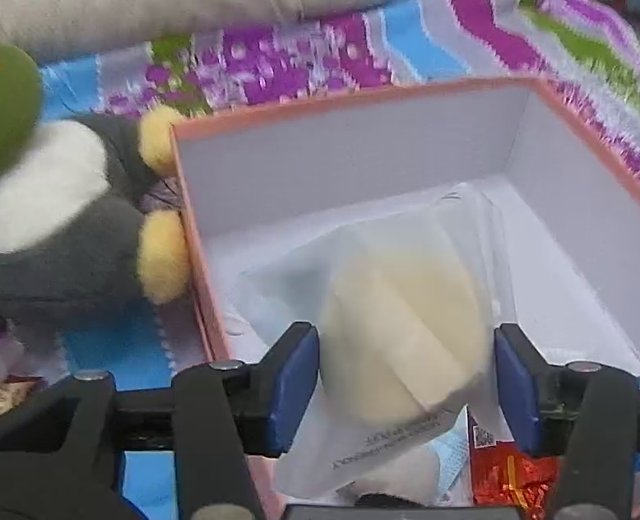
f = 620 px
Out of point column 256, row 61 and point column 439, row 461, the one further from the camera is point column 256, row 61.
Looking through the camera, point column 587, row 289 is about 19 inches away.
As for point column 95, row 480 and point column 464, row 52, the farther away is point column 464, row 52.
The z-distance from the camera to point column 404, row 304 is 6 inches.
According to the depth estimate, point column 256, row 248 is 19 inches from the camera.
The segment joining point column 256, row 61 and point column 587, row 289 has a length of 16 inches.
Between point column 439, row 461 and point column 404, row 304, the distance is 9 inches.
